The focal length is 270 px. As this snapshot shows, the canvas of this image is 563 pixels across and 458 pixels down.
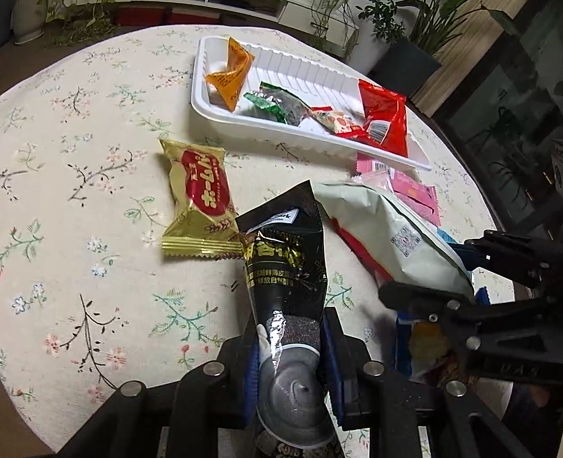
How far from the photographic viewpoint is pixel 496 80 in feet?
5.936

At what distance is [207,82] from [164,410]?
0.810 feet

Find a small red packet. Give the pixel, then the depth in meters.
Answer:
[337,121], 0.276 meters

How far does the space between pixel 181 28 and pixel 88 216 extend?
387mm

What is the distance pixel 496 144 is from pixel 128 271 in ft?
10.272

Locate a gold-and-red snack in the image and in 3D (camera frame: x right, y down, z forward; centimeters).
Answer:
[199,206], at (-4.5, -1.3, 14.5)

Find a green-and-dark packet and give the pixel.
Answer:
[279,103]

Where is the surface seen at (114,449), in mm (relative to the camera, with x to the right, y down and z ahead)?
(-40, 50, 39)

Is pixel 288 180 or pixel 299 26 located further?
pixel 299 26

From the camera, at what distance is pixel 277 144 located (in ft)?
0.790

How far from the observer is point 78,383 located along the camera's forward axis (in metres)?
0.088

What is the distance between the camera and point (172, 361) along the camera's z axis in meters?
0.115

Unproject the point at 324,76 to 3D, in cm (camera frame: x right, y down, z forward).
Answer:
(6.0, -22.5, 35.6)

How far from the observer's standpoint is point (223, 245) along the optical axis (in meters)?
0.157

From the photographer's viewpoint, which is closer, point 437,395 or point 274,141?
point 437,395

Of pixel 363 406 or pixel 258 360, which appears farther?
pixel 258 360

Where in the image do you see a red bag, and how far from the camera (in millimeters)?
(384, 114), 301 millimeters

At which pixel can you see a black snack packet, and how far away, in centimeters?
[288,281], 11.1 centimeters

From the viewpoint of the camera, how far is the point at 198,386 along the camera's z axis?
0.067 meters

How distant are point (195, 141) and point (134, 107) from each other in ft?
0.237

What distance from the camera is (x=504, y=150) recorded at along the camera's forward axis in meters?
2.016

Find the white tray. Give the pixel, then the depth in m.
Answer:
[230,114], 0.188 m

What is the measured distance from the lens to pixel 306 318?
0.104 metres
